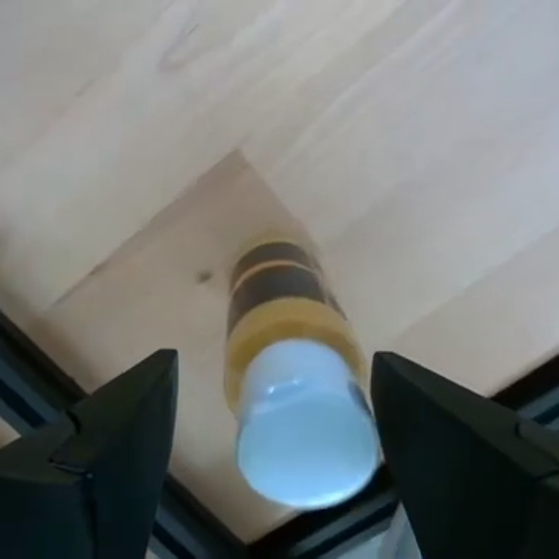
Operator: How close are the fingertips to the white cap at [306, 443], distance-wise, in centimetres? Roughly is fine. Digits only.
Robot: 2
